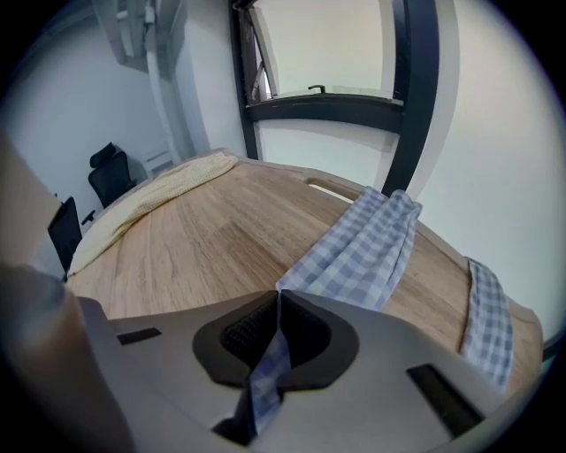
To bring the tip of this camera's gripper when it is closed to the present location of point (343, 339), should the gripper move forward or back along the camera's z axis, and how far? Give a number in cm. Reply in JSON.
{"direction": "back", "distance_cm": 6.2}

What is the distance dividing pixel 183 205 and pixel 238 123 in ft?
2.704

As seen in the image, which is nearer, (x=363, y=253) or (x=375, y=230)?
(x=363, y=253)

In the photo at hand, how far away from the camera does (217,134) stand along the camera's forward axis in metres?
0.712

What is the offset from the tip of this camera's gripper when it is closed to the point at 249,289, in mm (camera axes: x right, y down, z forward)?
(-22, 11, 14)

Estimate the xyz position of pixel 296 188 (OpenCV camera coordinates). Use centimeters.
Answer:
(3.2, -6.5, 24.6)

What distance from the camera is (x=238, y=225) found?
187mm

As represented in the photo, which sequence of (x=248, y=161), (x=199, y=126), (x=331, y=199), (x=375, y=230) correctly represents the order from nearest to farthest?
(x=375, y=230) < (x=331, y=199) < (x=248, y=161) < (x=199, y=126)

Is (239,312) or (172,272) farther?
(172,272)

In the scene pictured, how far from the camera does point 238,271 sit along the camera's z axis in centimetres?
13.6

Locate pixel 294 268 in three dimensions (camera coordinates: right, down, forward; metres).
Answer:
(0.015, 0.045, 0.131)

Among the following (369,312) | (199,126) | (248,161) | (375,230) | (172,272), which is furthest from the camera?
(199,126)

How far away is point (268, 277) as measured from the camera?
12.9cm

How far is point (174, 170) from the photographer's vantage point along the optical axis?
39.8cm

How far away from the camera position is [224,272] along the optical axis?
136mm

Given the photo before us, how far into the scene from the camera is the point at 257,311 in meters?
0.075

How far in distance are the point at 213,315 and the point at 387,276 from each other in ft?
0.554

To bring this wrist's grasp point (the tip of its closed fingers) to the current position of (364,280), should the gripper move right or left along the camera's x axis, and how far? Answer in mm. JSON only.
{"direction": "right", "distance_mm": 95}

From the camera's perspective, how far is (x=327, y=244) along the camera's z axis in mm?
149

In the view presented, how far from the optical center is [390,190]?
1.229 feet

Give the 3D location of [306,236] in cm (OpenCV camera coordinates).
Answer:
(3.3, 1.6, 16.3)

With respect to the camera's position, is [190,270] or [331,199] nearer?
[190,270]

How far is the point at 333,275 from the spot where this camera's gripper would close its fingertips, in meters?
0.066

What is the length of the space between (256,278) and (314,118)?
638 mm

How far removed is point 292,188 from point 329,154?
459mm

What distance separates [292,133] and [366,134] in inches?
15.58

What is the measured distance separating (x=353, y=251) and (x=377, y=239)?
45 mm
